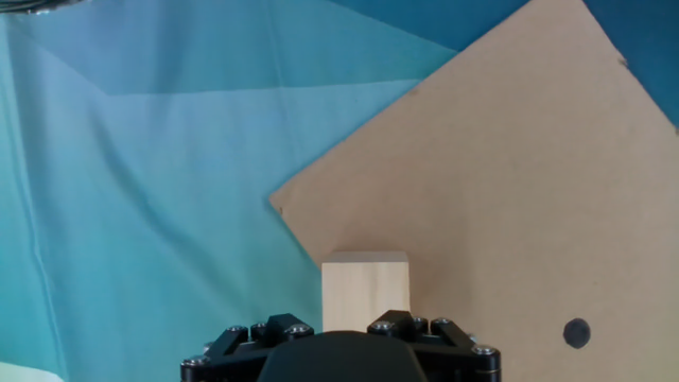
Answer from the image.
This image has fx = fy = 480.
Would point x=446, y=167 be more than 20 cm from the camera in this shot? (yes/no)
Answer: yes
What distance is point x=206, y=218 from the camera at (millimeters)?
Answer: about 397 mm
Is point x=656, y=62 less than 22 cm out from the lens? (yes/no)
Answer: no
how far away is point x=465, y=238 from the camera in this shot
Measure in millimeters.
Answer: about 378 mm
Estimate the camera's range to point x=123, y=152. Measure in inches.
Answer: about 16 in
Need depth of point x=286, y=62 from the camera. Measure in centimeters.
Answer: about 39 cm
